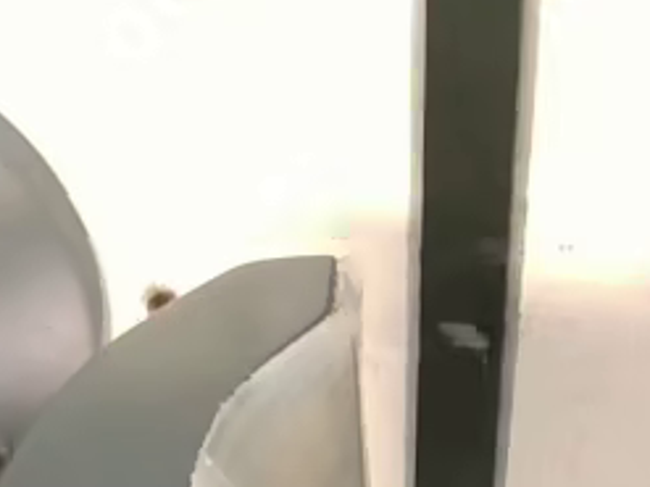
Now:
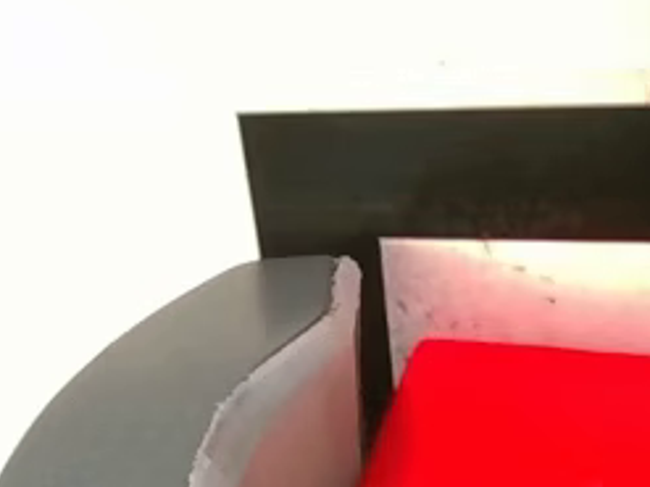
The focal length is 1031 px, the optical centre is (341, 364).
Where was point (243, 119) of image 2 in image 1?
out of view
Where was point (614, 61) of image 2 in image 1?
out of view
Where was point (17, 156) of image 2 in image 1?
out of view
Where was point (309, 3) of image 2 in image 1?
out of view
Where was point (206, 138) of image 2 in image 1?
out of view
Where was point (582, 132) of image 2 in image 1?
out of view
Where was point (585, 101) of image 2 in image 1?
out of view
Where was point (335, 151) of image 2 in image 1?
out of view
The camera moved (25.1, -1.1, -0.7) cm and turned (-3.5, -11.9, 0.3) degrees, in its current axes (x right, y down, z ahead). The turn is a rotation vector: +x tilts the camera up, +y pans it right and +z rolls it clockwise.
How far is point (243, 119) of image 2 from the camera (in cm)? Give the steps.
Same point in image 1: out of view, so can't triangulate
Estimated depth ~ 13.8 cm
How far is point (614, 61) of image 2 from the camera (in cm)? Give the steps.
Same point in image 1: out of view, so can't triangulate
Estimated depth ~ 12.1 cm
